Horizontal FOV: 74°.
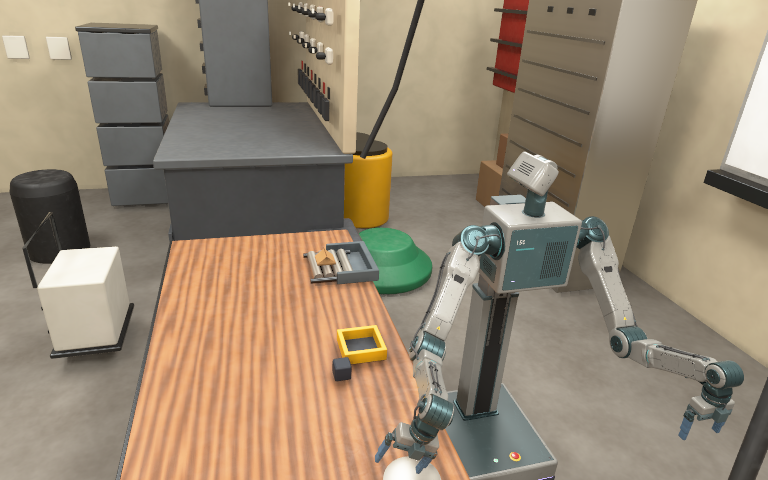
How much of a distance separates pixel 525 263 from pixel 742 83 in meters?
2.55

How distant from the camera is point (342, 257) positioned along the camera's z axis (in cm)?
253.4

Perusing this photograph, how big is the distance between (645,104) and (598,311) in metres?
1.47

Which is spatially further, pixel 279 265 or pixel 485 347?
pixel 279 265

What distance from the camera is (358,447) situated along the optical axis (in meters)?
1.53

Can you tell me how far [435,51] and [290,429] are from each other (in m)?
5.05

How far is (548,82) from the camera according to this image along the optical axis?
3.84 metres

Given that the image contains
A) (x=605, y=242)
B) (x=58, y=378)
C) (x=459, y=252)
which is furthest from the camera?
(x=58, y=378)

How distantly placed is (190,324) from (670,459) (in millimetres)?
2368

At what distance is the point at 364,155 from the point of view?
2555mm

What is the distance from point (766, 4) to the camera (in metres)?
3.08

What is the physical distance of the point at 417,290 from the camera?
12.714ft

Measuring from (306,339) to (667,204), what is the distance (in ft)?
10.46

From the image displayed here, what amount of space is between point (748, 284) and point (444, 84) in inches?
147.63

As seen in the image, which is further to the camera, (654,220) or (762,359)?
(654,220)

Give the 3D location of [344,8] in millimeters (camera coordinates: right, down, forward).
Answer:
(-254, -1488, 3291)

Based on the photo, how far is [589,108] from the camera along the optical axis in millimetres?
3416

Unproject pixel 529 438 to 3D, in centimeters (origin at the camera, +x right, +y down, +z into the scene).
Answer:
(64.6, 88.1, 227.3)

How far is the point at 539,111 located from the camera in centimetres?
398.3

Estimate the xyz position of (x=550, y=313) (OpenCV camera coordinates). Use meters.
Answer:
(1.197, 0.528, 3.679)

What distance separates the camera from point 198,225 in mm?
3682

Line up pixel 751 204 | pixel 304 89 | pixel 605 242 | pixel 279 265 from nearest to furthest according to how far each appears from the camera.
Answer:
1. pixel 605 242
2. pixel 279 265
3. pixel 751 204
4. pixel 304 89

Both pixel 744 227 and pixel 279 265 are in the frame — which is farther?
pixel 744 227
